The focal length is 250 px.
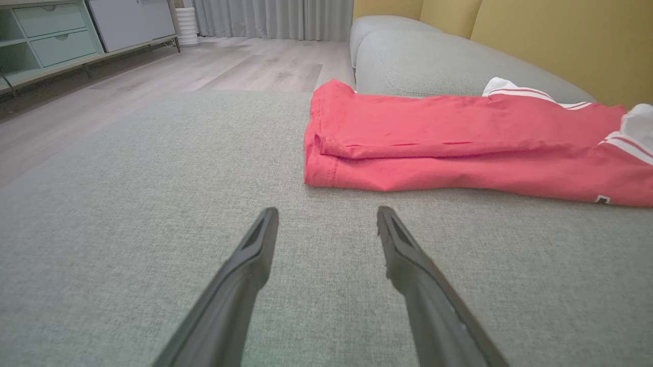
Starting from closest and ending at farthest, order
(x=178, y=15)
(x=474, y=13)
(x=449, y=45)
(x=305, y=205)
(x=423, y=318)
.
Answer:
(x=423, y=318)
(x=305, y=205)
(x=449, y=45)
(x=474, y=13)
(x=178, y=15)

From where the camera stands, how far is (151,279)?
0.480 ft

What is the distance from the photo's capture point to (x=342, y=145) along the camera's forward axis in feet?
0.70

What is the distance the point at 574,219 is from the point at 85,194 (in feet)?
1.26

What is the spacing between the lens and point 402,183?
195 millimetres

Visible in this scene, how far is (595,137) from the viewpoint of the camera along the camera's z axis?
266 millimetres

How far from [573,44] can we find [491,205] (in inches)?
37.10

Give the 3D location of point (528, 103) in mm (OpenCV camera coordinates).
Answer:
(271, -124, 326)

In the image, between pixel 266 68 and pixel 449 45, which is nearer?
pixel 449 45

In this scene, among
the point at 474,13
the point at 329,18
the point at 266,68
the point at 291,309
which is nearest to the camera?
the point at 291,309

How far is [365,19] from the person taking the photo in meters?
2.06

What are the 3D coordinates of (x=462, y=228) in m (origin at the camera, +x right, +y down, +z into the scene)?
(0.095, 0.023, 0.173)

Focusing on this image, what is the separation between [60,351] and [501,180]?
0.29 m

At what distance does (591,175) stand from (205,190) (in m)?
0.31

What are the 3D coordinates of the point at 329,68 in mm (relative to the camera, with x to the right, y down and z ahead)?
(24, -1081, 2106)

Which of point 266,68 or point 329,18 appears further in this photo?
point 329,18

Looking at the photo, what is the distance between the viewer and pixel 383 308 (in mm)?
136

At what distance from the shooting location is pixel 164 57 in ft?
7.47

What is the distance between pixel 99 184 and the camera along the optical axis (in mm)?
209

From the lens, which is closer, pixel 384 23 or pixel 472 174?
pixel 472 174

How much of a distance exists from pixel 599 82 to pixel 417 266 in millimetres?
954

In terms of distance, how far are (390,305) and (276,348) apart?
6.3cm

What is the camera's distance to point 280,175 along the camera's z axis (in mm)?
214
